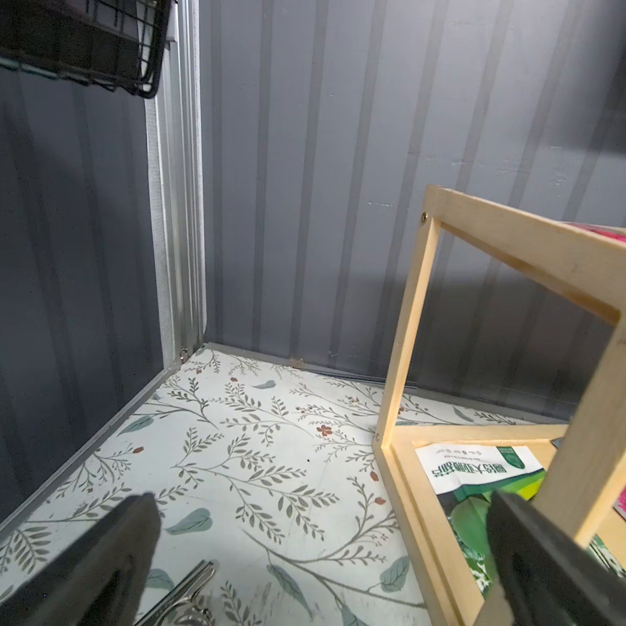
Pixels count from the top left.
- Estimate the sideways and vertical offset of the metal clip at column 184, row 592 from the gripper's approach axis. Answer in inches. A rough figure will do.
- Move 3 inches to the left and 6 inches down.
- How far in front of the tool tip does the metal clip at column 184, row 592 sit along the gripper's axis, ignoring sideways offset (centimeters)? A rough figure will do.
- About 6 centimeters.
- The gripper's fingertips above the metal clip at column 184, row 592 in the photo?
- Yes.
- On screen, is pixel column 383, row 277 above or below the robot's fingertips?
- Pixel column 383, row 277 appears above the robot's fingertips in the camera image.
